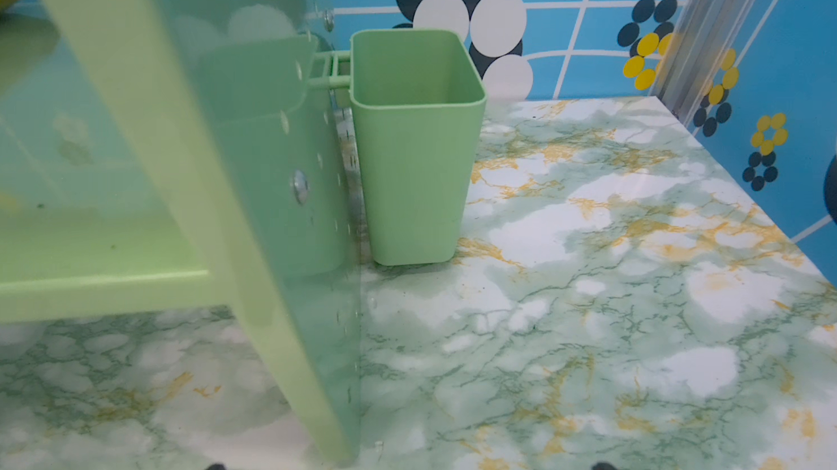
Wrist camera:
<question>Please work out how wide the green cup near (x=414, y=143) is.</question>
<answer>2.2 inches</answer>
